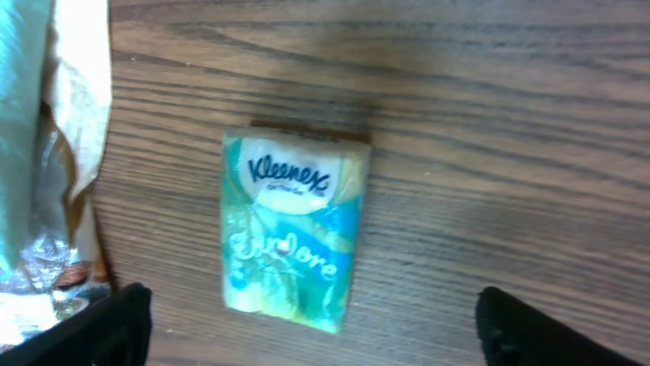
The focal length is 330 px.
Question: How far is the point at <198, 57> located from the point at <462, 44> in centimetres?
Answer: Close to 10.2 cm.

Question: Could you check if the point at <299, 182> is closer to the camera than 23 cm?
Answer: Yes.

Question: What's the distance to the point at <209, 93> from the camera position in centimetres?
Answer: Close to 13.8 cm.

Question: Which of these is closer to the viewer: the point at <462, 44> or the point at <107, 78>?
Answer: The closer one is the point at <462, 44>.

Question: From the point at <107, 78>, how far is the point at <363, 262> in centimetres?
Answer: Best guess: 14.0 cm.

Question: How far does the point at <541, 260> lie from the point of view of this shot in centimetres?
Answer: Close to 13.4 cm.

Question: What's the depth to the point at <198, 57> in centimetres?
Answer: 13.4 cm or so.

